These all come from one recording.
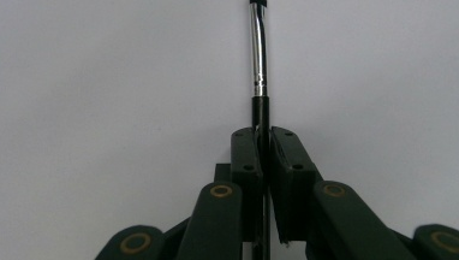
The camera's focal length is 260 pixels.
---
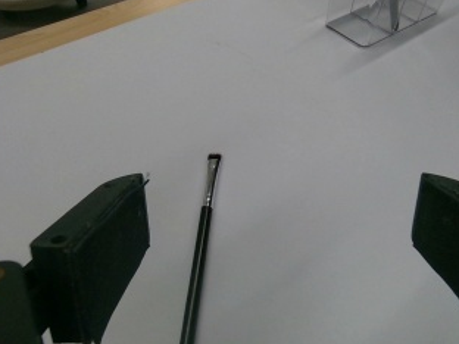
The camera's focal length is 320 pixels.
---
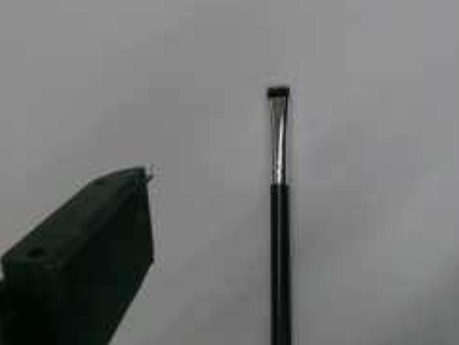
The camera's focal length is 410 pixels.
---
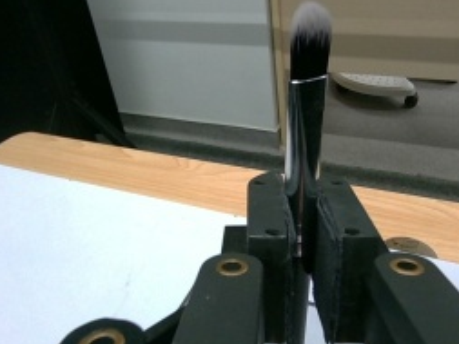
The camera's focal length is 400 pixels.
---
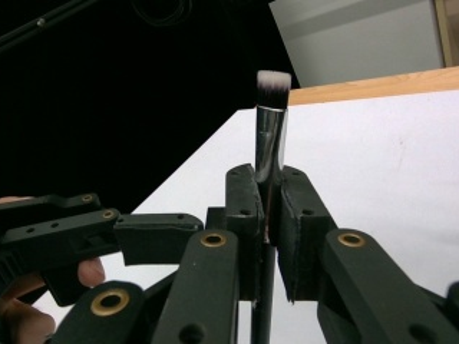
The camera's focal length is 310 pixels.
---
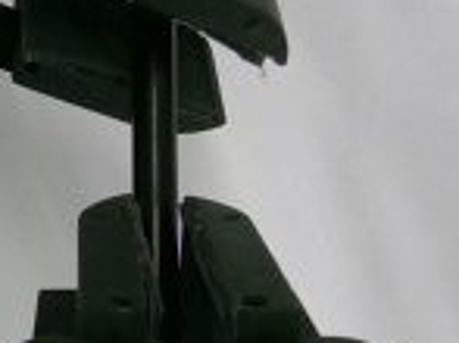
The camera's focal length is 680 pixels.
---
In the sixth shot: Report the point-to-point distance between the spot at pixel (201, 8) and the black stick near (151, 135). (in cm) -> about 1.7 centimeters
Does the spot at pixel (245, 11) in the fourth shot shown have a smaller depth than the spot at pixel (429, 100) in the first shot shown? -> no
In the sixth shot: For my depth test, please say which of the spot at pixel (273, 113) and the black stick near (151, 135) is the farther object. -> the spot at pixel (273, 113)
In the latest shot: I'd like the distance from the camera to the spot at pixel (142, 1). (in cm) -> about 8.5 centimeters
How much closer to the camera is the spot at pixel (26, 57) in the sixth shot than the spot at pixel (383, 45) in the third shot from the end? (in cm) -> 112.5 centimeters
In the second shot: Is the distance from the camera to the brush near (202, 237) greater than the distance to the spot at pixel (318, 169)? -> no
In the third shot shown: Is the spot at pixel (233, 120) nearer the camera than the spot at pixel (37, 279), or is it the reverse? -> the spot at pixel (37, 279)
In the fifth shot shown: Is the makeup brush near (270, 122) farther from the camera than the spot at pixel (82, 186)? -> no
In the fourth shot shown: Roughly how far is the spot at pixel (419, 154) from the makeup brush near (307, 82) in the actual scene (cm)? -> about 149.9 centimeters
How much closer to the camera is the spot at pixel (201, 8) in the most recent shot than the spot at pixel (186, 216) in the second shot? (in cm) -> 12.5 centimeters
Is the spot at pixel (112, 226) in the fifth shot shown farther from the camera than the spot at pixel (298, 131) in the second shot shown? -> no
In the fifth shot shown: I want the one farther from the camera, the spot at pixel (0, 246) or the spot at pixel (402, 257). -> the spot at pixel (402, 257)
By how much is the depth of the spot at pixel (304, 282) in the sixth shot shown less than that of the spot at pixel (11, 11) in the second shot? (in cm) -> 145.3 centimeters
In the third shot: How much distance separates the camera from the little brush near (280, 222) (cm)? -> about 16.3 centimeters
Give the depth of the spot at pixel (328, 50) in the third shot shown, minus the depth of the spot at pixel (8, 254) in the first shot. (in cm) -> 7.7 centimeters
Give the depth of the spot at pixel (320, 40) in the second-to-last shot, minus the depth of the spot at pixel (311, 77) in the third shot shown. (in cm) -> 136.6 centimeters
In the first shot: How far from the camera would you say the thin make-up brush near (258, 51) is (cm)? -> about 11.4 centimeters
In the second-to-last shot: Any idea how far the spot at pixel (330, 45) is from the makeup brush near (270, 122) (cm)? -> about 164.6 centimeters
